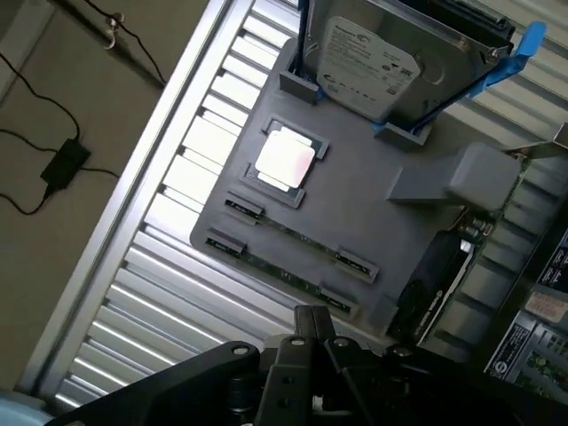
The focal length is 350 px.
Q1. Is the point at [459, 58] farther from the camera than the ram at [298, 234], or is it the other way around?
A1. The ram at [298, 234]

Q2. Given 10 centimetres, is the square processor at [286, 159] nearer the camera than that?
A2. No

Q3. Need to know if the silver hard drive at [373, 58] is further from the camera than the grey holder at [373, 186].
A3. No

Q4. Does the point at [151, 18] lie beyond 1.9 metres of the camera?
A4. No

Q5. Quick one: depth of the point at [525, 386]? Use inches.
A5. 11.1 inches

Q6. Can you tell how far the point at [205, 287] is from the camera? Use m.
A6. 0.327 metres

